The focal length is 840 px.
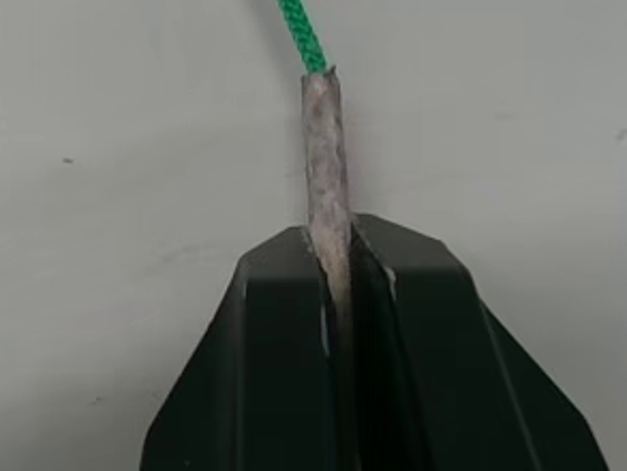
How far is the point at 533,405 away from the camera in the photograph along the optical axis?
0.070 meters

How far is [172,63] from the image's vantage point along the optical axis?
10.9cm

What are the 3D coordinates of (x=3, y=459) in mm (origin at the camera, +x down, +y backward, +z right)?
(25, -92, -35)

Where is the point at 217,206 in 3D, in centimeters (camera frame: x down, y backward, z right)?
(-0.4, -10.5, -1.2)

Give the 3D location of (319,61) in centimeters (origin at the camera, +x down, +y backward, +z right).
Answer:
(-2.2, -10.7, 0.1)

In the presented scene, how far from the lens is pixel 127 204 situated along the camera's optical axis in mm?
103

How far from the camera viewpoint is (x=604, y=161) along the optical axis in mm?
116

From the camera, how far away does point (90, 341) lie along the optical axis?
0.321ft

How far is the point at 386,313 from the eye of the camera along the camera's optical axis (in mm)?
75

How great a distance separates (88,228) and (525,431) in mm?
58

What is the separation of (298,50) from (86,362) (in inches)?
1.92

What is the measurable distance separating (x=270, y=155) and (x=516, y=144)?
0.032 metres

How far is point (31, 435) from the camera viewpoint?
0.094 m

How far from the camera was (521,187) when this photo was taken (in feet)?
0.362

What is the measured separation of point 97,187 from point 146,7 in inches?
1.02

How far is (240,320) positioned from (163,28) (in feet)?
0.175

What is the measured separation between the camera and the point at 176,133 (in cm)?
10.7
